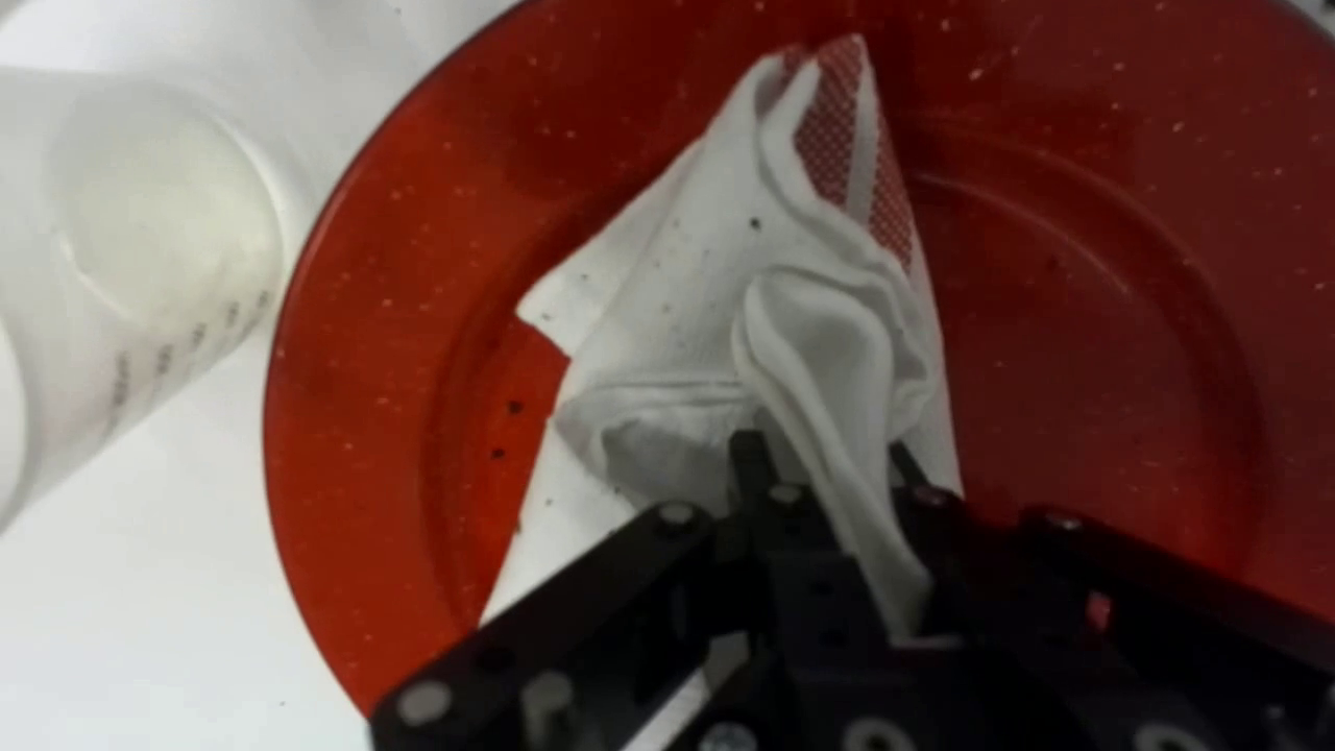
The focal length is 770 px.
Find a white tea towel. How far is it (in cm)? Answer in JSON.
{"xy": [738, 306], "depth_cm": 15.2}
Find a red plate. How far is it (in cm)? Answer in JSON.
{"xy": [1114, 126], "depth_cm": 14.3}
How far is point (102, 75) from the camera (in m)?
0.166
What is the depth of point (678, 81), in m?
0.147
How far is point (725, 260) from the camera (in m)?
0.151
